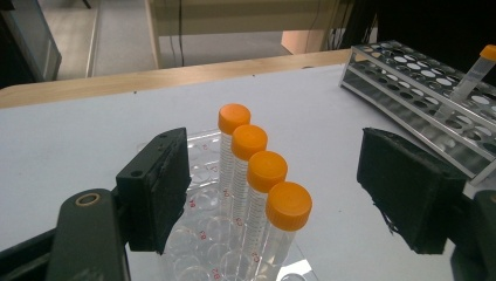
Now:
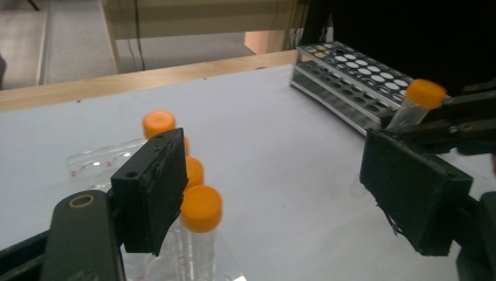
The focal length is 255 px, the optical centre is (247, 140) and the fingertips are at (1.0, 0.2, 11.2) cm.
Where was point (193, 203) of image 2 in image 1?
[281, 199]
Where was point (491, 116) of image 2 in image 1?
out of view
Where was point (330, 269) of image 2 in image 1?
out of view
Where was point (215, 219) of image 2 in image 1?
[305, 218]
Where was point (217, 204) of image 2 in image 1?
[307, 202]
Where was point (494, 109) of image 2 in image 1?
out of view
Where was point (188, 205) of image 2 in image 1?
[277, 202]
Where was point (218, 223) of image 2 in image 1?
[306, 222]
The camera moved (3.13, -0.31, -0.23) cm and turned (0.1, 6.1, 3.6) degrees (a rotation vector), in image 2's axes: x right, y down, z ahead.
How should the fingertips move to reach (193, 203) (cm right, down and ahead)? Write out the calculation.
In image 1: (281, 199)
Lens distortion: small
Corrected for the turn = (281, 199) rotated by (-0.1, -6.1, -3.6) degrees = (257, 198)
Shift in x = 257 - 193 = 64 px
Pixels from centre = 257 - 247 = 10 px
Depth = (focal length * move right - pixels from centre * move ahead) / shift = (255 * 3.13 - 10 * (-0.23)) / 64 = (798.15 - (-2.3)) / 64 = 800.45 / 64 = 12.5 cm
Right of the camera = (x - centre x) * depth / focal length = (193 - 247) * 12.5 / 255 = -2.6 cm
Down from the camera = (y - centre y) * depth / focal length = (203 - 140) * 12.5 / 255 = 3.1 cm
From the fingertips = (right, down, depth) - fingertips = (-2.6, 3.1, 12.5) - (1.0, 0.2, 11.2) = (-3.6, 2.9, 1.3) cm
Between the fingers? no
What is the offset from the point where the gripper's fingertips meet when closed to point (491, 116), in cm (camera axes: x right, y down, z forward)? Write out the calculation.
In image 1: out of view, so can't triangulate
Estimated depth: about 16.8 cm
Right of the camera = (x - centre x) * depth / focal length = (491 - 247) * 16.8 / 255 = 16.1 cm
Down from the camera = (y - centre y) * depth / focal length = (116 - 140) * 16.8 / 255 = -1.6 cm
From the fingertips = (right, down, depth) - fingertips = (16.1, -1.6, 16.8) - (1.0, 0.2, 11.2) = (15.1, -1.8, 5.6) cm
Between the fingers? no
